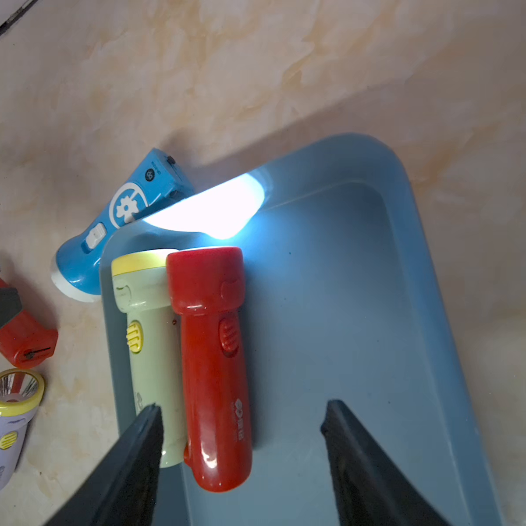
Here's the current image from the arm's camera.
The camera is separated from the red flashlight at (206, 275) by 16.1 cm.
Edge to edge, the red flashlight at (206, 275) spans 3.6 cm.
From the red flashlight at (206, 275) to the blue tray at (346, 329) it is 8.3 cm.
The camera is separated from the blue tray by 16.4 cm.
